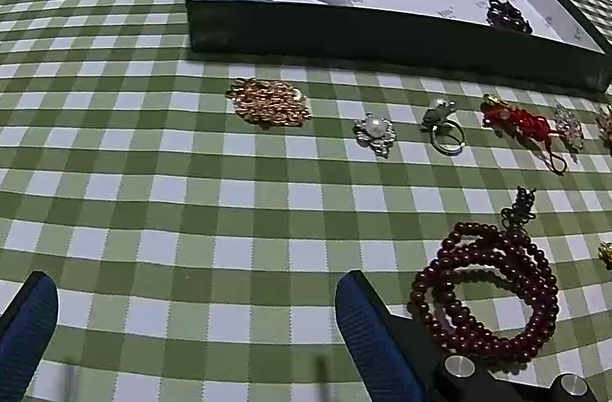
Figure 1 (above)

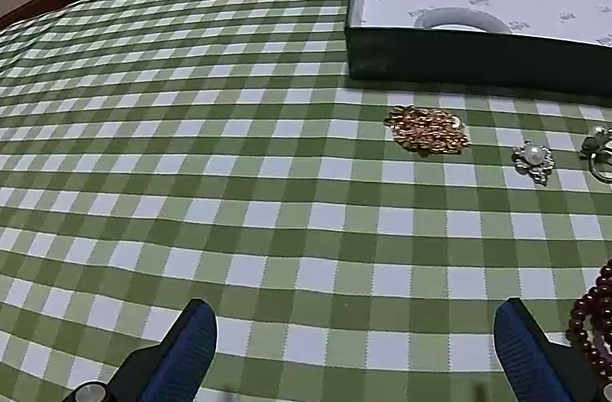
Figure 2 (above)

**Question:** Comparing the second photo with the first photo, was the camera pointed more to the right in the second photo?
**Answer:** no

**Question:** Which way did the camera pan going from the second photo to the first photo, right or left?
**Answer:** right

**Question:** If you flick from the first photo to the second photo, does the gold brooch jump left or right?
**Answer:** right

